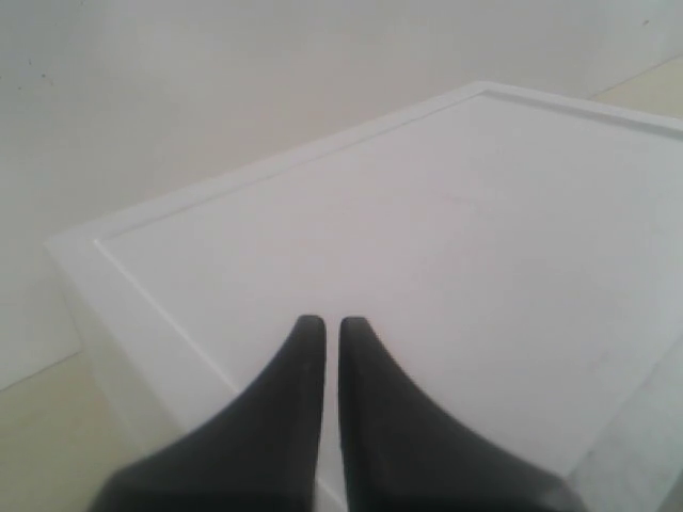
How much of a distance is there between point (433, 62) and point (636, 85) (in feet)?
2.17

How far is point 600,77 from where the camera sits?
0.99 m

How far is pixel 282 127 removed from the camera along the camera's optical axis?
1.774ft

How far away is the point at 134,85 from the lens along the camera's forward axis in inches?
16.91

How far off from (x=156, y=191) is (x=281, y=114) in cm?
14.5

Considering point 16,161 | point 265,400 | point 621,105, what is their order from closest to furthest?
point 265,400 < point 16,161 < point 621,105

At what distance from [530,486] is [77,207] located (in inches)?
17.97

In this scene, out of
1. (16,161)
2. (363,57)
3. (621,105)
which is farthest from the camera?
(621,105)

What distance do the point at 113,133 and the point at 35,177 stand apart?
67mm

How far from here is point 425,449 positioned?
62 millimetres

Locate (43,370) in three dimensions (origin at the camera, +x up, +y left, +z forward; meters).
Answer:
(-0.135, 0.289, 0.517)

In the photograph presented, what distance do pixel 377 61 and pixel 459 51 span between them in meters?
0.15

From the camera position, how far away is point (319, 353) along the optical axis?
3.80 inches

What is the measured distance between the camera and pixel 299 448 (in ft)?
0.21

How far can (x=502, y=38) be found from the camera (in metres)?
0.73

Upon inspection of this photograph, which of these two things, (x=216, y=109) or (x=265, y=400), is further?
(x=216, y=109)

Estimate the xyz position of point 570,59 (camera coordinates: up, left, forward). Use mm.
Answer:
(288, -384, 882)

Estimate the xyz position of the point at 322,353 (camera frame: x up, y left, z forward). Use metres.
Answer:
(-0.022, 0.003, 0.094)

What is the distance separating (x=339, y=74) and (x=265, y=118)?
0.10m

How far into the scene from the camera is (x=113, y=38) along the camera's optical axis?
0.40 m

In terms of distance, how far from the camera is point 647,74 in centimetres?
115.0

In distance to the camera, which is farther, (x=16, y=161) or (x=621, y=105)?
(x=621, y=105)

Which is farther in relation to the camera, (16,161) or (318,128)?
(318,128)
